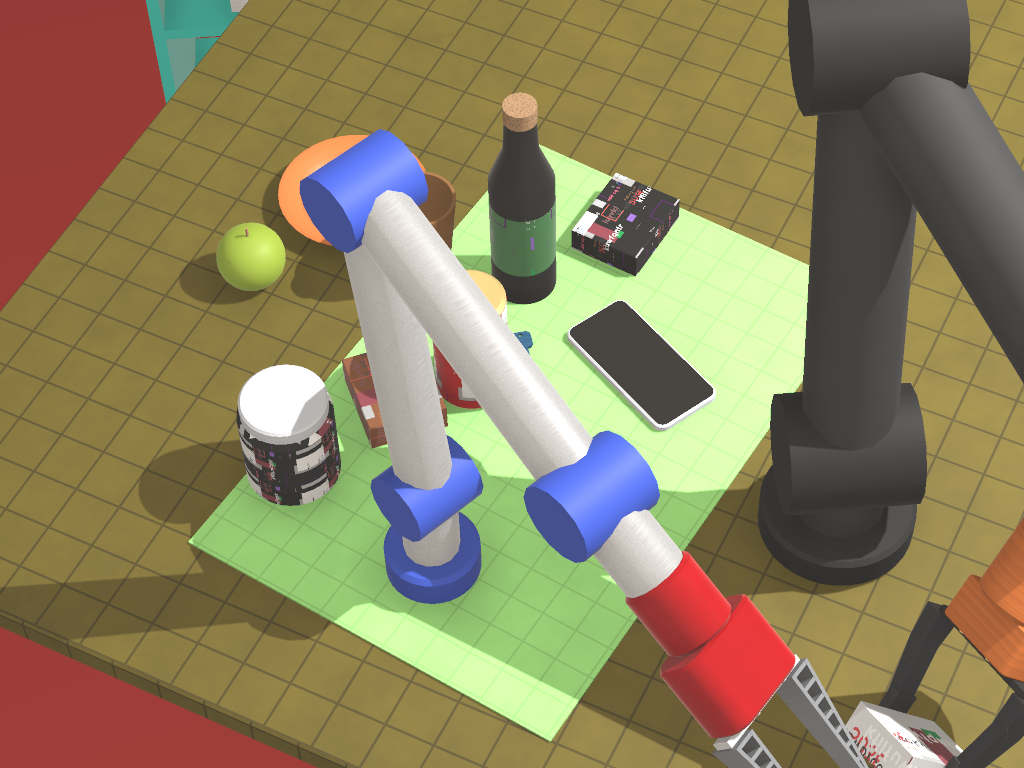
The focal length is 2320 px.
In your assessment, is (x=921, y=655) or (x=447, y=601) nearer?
(x=921, y=655)

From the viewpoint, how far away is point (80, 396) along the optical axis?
82.28 inches

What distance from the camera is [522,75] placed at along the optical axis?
232.4 centimetres

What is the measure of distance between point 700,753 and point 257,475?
17.55 inches

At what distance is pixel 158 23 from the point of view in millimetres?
3235

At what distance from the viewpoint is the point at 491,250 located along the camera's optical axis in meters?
2.115

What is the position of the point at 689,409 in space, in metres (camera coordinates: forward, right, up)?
(2.054, 0.157, -0.023)

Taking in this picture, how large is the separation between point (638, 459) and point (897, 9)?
1.193ft

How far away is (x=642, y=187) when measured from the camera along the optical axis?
218.9 cm

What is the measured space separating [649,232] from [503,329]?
0.596m

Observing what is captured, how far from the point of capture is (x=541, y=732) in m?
1.870

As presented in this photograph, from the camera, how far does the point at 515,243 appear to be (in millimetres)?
2074

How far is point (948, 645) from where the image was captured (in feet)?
6.280

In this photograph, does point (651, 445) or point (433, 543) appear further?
point (651, 445)

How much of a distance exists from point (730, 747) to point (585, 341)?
61.6 cm

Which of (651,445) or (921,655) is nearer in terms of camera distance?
(921,655)

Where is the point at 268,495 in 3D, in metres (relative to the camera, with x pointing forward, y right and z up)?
(1.998, -0.210, -0.096)

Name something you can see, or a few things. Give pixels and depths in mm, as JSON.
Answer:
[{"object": "bottle", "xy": [522, 207], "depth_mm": 2035}, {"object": "phone", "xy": [641, 365], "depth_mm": 2085}]
